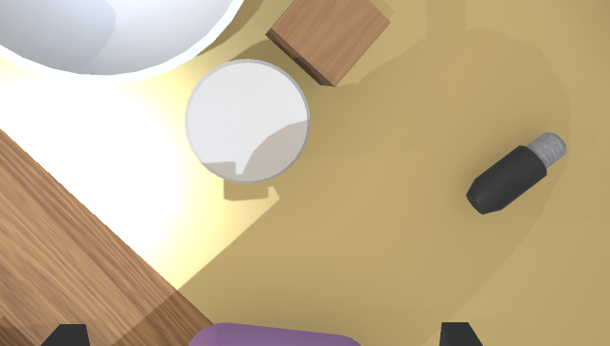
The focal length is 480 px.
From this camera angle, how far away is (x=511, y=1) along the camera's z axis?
199 millimetres

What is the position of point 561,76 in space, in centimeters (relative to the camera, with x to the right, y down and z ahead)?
(11.2, -4.2, 20.9)

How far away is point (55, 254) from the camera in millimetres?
191

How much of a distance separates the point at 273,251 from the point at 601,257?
15.7 cm

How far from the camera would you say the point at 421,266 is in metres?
0.217

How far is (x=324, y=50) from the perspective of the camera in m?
0.162

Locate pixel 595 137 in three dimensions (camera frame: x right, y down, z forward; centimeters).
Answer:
(13.1, -1.6, 21.7)

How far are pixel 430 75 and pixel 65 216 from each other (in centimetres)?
15.6

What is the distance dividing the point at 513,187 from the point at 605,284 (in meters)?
0.085

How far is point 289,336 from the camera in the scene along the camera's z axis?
206mm

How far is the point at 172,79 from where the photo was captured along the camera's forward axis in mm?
185

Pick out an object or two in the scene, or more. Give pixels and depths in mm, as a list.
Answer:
- plug (515, 173): 197 mm
- block (328, 27): 161 mm
- cylinder (247, 121): 154 mm

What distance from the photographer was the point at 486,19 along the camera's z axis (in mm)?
198

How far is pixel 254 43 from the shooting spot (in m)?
0.186
